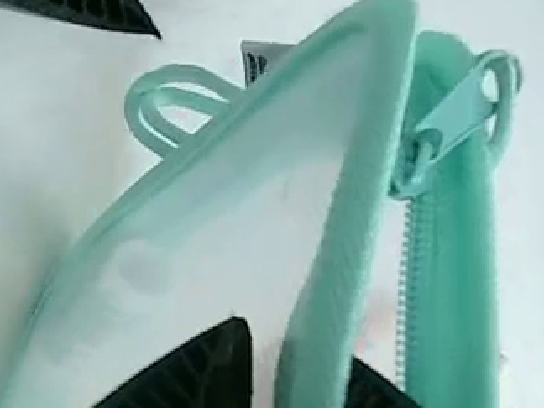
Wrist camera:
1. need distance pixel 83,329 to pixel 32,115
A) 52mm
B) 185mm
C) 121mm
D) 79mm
D) 79mm
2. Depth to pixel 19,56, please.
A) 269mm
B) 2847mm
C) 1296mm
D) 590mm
A) 269mm
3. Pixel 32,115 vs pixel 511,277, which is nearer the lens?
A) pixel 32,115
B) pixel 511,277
A) pixel 32,115
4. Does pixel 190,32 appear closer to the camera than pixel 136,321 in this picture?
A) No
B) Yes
A) No
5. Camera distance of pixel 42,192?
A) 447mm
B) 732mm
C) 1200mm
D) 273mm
D) 273mm
